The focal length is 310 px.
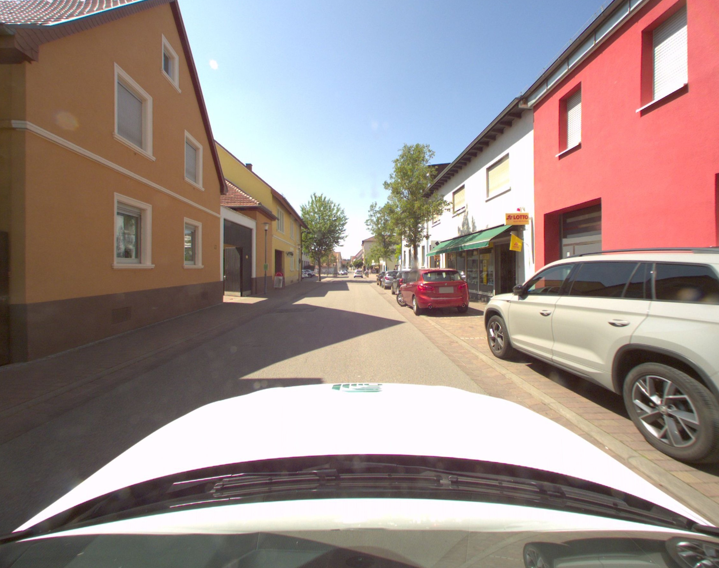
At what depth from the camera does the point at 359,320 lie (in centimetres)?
865

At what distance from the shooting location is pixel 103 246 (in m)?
6.94

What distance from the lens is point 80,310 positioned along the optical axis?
20.6 ft

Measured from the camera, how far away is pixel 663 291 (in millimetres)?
2623

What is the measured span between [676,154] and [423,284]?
6.27 meters

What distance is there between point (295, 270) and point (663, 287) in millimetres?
35399

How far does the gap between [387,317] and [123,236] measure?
774cm

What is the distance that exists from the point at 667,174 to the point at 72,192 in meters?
11.5

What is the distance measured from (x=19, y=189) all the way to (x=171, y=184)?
4.79 metres

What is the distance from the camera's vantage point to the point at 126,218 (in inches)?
330

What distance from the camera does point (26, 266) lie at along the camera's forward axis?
5.17 m

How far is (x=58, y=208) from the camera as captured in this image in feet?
18.6

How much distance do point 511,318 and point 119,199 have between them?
9141 millimetres

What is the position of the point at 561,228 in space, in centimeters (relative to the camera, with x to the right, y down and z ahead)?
(621, -170, 966)

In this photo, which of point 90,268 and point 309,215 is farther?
point 309,215

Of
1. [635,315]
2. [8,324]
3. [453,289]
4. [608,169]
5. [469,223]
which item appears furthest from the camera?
[469,223]

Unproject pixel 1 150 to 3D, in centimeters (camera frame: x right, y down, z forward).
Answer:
(-620, -226, 509)

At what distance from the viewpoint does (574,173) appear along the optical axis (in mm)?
8260

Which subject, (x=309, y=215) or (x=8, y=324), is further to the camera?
(x=309, y=215)

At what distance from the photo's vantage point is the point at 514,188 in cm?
1154

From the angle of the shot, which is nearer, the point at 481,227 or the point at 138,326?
the point at 138,326

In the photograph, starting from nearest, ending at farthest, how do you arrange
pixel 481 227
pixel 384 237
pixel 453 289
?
pixel 453 289 → pixel 481 227 → pixel 384 237

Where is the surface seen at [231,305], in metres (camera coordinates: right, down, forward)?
(-4.95, 0.80, 11.91)
